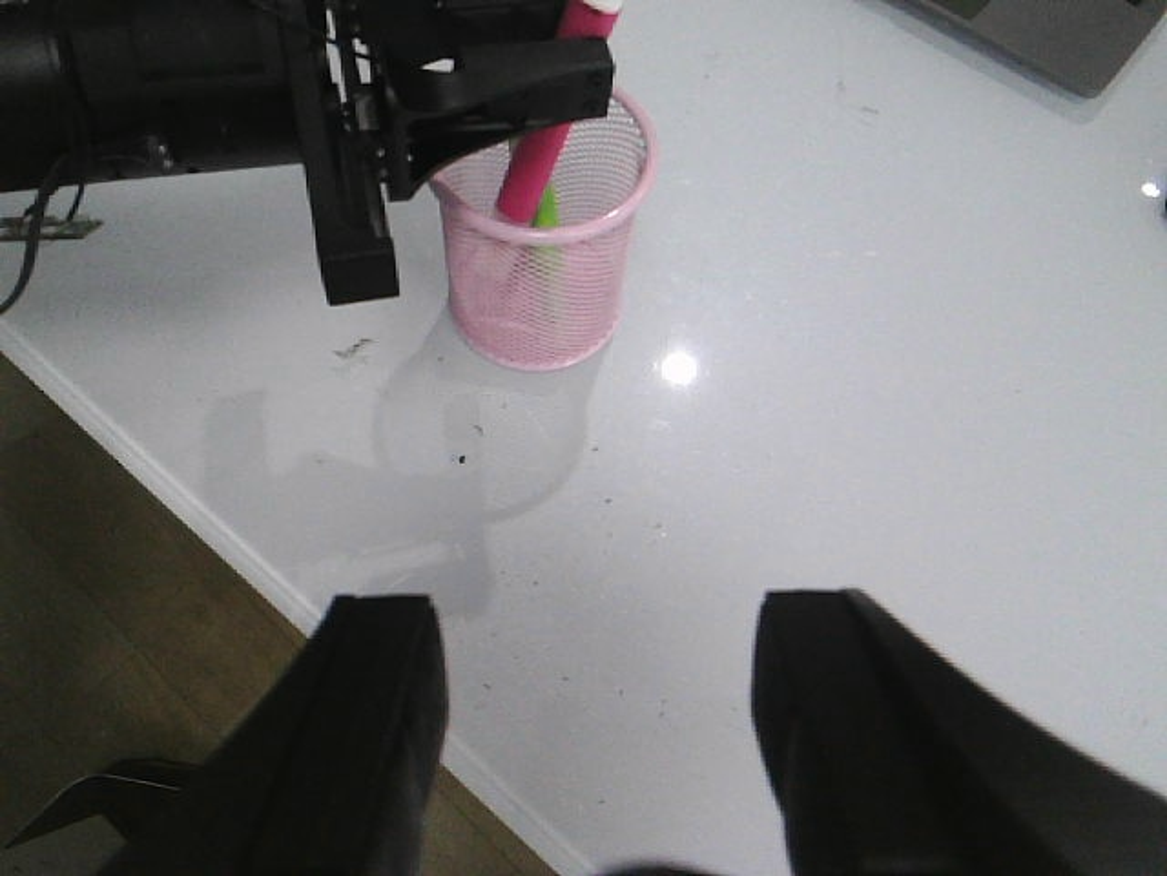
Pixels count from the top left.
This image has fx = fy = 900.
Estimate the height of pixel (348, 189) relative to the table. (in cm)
16.5cm.
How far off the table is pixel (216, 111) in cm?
17.0cm.
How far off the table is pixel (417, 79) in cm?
17.7cm.
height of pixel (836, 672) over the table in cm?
25.3cm.
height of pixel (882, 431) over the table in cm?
0.0cm.
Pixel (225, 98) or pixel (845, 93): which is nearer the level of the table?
Pixel (845, 93).
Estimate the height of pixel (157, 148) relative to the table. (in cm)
16.3cm.
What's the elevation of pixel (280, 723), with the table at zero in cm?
25.6cm.
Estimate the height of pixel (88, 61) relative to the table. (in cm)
18.5cm.
